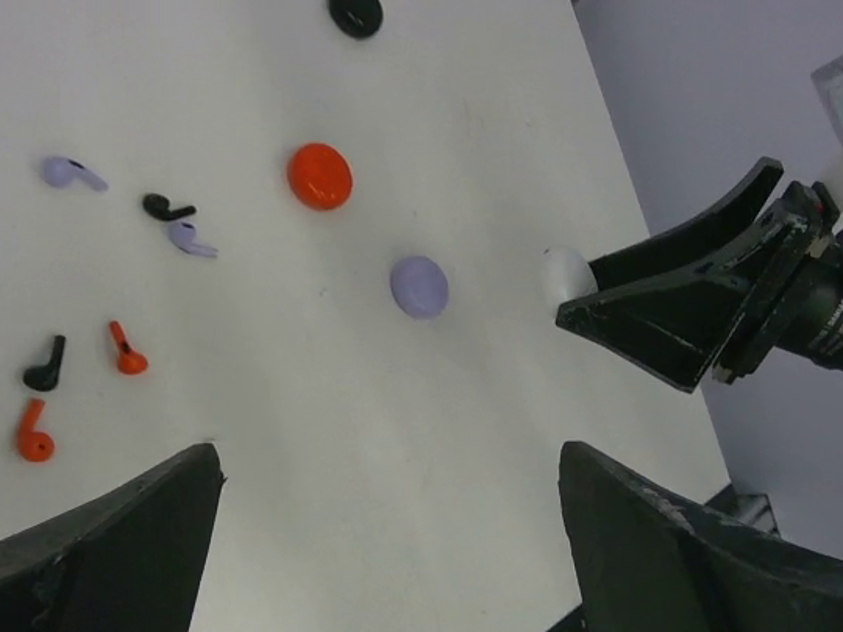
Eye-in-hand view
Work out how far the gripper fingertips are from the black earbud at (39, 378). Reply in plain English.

Straight-line range from the fingertips to the black earbud at (39, 378): 239mm.

